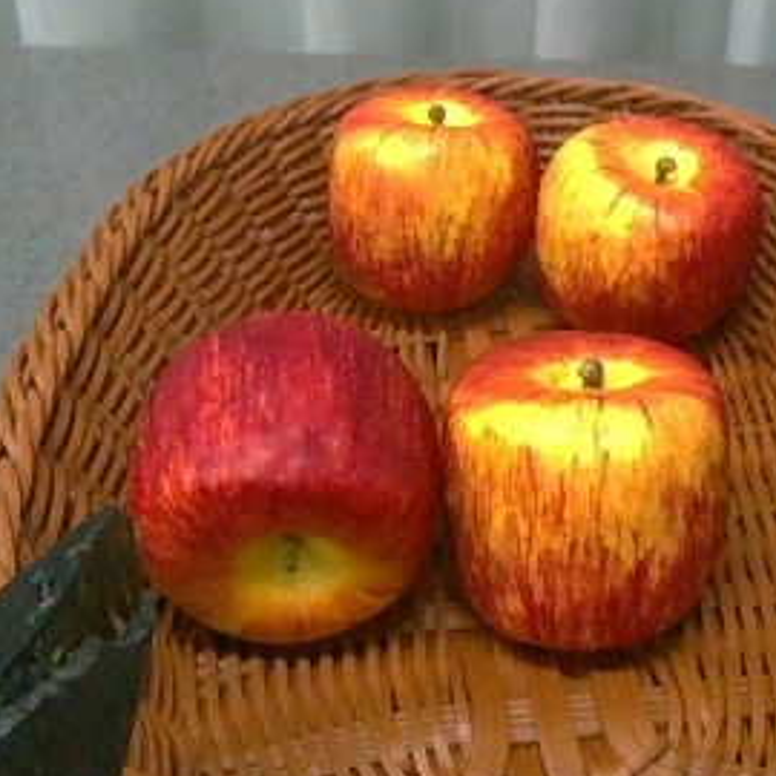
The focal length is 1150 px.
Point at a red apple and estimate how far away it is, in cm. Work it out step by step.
Position in the image: (432, 168)
Edges: (432, 87), (432, 311)
Size in pixels = 311 - 87 = 224 px
Real size ≈ 7.6 cm
Distance = focal length × real size / size in pixels = 1150 × 7.6 / 224 = 39.0 cm
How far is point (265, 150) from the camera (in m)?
0.399
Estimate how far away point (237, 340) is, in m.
0.254
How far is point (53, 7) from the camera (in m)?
0.663
